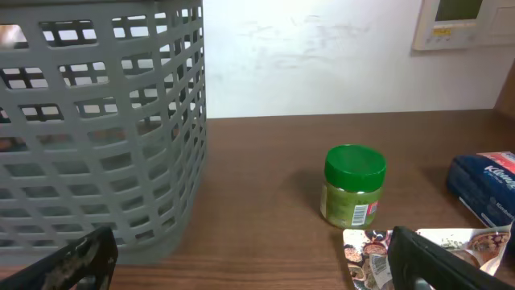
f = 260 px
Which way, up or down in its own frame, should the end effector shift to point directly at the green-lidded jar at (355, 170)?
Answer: down
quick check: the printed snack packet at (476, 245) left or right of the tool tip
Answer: right
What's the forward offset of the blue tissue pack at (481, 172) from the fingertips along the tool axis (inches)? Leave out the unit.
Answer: 7.9
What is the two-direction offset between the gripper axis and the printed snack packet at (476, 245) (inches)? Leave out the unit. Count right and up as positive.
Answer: (7.5, -4.0)
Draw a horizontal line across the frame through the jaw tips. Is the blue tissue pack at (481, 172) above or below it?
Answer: above
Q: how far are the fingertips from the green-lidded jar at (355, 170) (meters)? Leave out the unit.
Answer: 0.209
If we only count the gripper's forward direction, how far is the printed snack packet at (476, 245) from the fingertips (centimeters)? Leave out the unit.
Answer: 9.8
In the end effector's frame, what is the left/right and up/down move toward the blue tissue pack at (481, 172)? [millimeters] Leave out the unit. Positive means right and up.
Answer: (272, -90)
